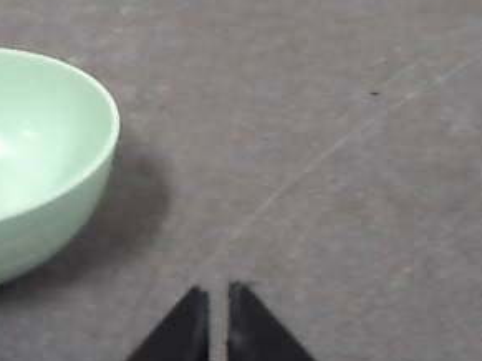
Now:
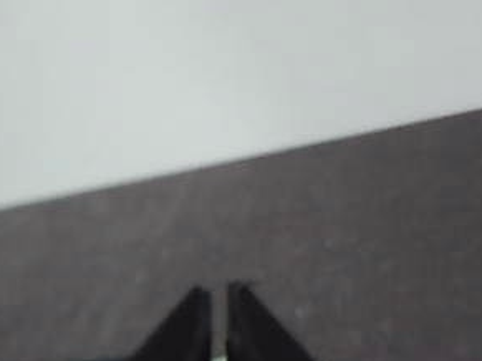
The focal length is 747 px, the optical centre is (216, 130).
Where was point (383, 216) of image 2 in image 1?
[188, 1]
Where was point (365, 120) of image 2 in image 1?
out of view
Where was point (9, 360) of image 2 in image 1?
out of view
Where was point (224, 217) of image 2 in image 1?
out of view
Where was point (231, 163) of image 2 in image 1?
out of view
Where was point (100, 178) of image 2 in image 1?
out of view
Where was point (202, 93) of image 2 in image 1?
out of view
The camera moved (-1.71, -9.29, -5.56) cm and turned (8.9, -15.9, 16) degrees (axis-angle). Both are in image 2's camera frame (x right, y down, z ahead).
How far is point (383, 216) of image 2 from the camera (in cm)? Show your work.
Same point in image 1: (188, 1)
Lens distortion: small
Corrected for the turn = (188, 1) rotated by (-8.9, 15.9, -16) degrees = (376, 100)
Disparity in y = 100 − 216 = -116 px
Pixels from centre = 100 − 130 = -30 px
Depth = (focal length × move down − pixels from centre × move ahead) / disparity = (747 × (-9.29) − (-30) × (-5.56)) / (-116) = (-6939.63 − 166.8) / (-116) = -7106.43 / (-116) = 61.3 cm
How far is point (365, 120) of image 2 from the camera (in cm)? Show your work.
Same point in image 1: out of view, so can't triangulate
Depth ≈ 76.4 cm
